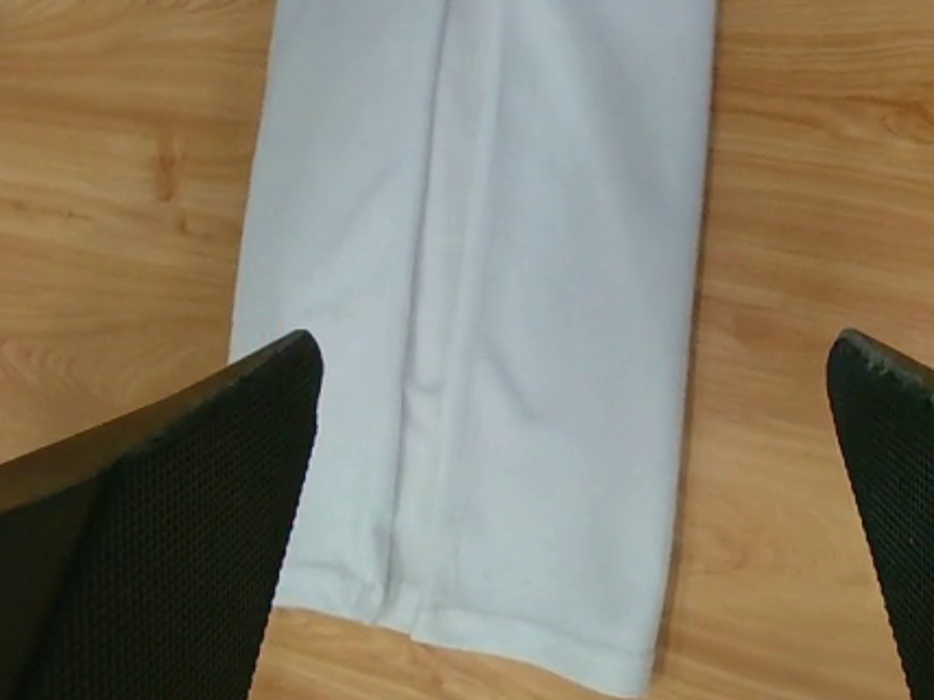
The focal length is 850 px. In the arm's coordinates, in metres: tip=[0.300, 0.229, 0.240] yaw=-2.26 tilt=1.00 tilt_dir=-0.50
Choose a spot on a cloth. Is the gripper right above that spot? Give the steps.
Cloth: pixel (476, 197)
Going straight down, the gripper lands at: (729, 349)
Error right in the image: about -0.115 m
Error up in the image: about 0.071 m
Image right, in the arm's axes = (cos(yaw), sin(yaw)) = (cos(-2.26), sin(-2.26)) = (-0.636, -0.772)
Image up, in the arm's axes = (-sin(yaw), cos(yaw)) = (0.772, -0.636)
Move = error right * image right + error up * image up = -0.115 * (-0.636, -0.772) + 0.071 * (0.772, -0.636) = (0.128, 0.044) m
Target = tip + move = (0.300, 0.229) + (0.128, 0.044) = (0.428, 0.273) m
Distance to move = sqrt(0.128^2 + 0.044^2) = 0.135 m
Lined up (within 0.02 m)? 0.135 >= 0.02, so no
